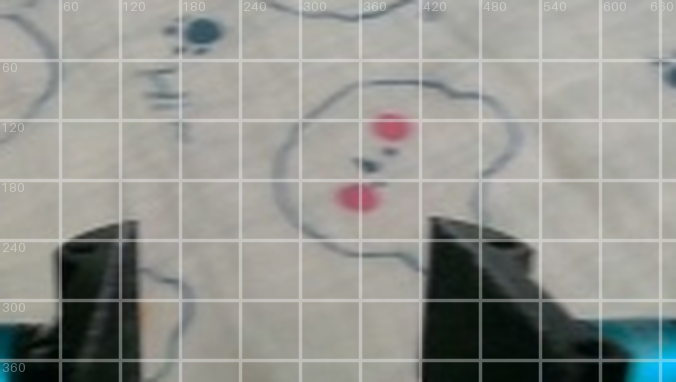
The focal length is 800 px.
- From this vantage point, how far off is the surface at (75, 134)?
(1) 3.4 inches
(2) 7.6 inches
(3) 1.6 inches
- 2
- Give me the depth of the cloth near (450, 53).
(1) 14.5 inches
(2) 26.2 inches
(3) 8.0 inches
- 3
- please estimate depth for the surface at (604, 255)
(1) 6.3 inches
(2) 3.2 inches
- 1
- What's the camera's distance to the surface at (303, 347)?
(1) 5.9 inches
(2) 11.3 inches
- 1
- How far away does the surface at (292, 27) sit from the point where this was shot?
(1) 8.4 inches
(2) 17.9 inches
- 1
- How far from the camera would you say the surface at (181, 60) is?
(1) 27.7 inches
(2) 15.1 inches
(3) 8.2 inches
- 3
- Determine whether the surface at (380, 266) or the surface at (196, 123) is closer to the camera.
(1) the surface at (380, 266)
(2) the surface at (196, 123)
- 1
